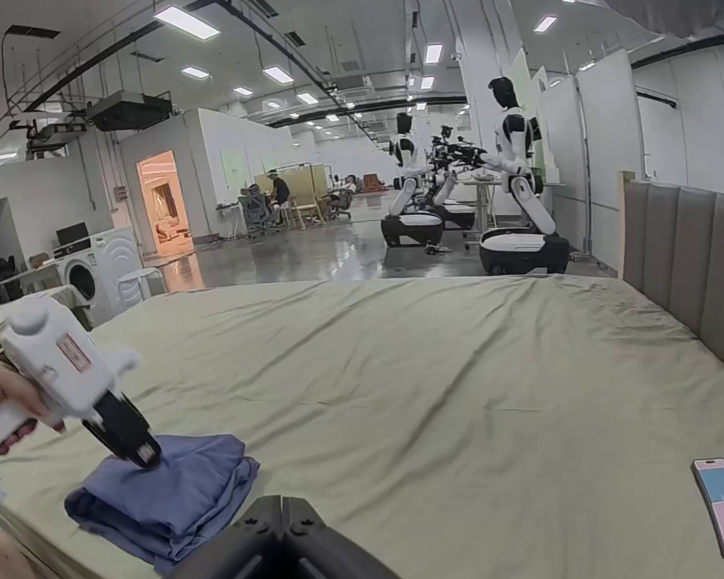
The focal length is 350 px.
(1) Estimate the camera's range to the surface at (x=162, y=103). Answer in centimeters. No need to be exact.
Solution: 624 centimeters
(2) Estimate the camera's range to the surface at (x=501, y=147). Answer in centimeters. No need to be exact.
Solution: 259 centimeters
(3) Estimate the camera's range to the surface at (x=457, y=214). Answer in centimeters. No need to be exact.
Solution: 506 centimeters
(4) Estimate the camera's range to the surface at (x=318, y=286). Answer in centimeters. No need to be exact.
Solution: 124 centimeters
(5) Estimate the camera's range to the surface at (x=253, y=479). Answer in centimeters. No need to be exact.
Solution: 37 centimeters
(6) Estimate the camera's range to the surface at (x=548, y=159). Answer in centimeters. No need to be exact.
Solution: 335 centimeters
